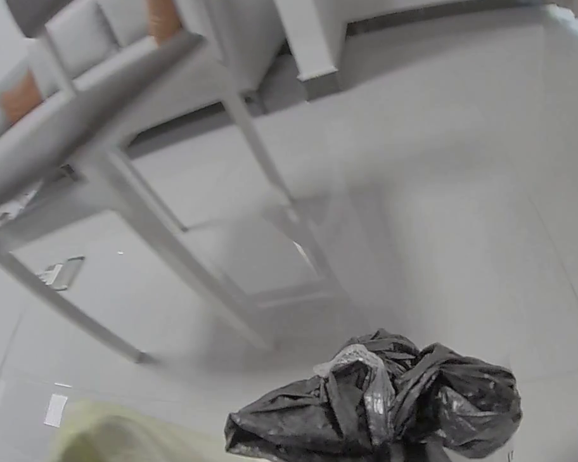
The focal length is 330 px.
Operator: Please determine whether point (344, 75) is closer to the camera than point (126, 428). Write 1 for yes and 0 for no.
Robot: 0
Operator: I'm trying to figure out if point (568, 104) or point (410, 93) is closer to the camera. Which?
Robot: Point (568, 104)
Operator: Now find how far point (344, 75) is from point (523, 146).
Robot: Approximately 0.856 m
